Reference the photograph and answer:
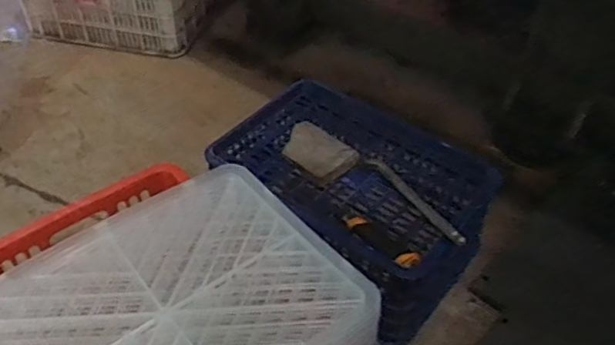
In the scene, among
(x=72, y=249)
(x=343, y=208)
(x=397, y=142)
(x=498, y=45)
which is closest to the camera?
(x=72, y=249)

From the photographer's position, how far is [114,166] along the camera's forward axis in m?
1.420

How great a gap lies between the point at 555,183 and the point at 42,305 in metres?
0.999

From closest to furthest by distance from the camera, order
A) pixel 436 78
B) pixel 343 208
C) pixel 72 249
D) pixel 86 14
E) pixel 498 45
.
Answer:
pixel 72 249 → pixel 343 208 → pixel 498 45 → pixel 436 78 → pixel 86 14

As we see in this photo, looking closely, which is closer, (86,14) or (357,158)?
(357,158)

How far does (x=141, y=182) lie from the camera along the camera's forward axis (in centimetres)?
97.7

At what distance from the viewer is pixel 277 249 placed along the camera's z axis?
0.799m

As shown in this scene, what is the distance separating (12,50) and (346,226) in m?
1.104

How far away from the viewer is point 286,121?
49.96 inches

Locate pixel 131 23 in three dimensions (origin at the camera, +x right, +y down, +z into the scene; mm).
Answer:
(-457, -387, 1607)

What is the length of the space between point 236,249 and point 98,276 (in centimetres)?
17.1

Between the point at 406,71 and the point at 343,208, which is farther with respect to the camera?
the point at 406,71

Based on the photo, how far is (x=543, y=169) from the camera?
132.5cm

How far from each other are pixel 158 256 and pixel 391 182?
484 mm

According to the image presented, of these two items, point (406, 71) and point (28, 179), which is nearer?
point (28, 179)

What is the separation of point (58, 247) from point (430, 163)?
2.207ft

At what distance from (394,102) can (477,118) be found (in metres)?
0.318

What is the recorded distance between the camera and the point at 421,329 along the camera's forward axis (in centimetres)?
112.5

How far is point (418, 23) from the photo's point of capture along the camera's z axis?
60.80 inches

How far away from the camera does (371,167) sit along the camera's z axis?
113.9 cm

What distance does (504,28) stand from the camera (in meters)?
1.307

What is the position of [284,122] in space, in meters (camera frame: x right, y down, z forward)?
(-0.047, -0.103, 1.268)

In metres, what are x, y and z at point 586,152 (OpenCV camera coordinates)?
(0.561, -0.039, 1.242)
